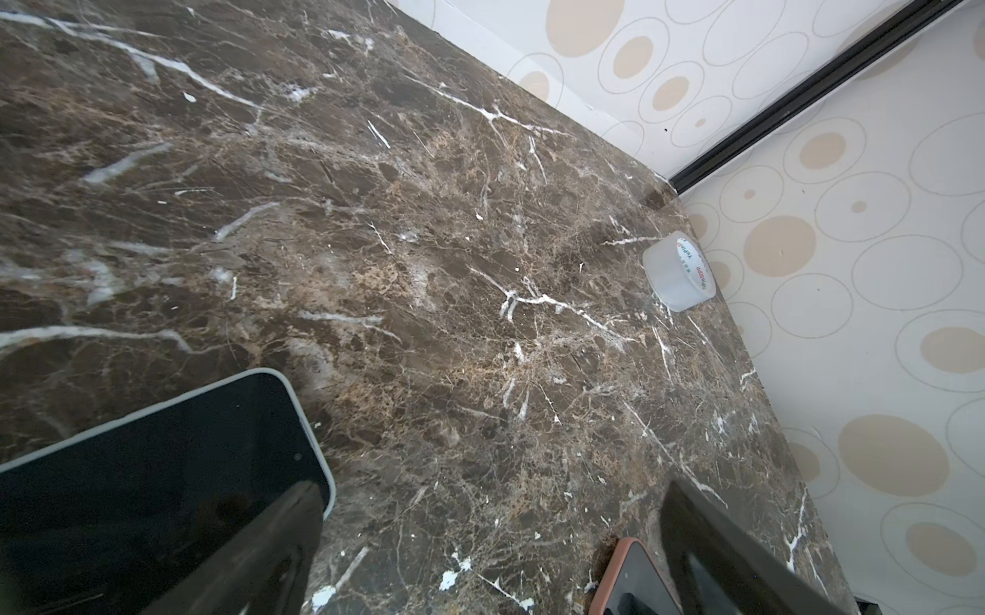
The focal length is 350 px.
[request] Fingertips: closer than 10 cm to the dark slab?
[reply] no
